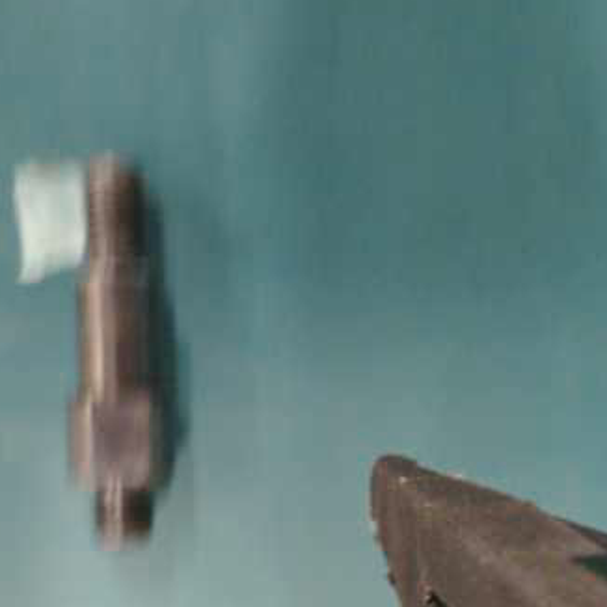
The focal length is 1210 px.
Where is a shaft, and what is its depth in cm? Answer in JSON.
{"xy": [114, 347], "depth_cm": 21.5}
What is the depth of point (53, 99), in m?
0.214
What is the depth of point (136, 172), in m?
0.218
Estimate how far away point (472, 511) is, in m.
0.118
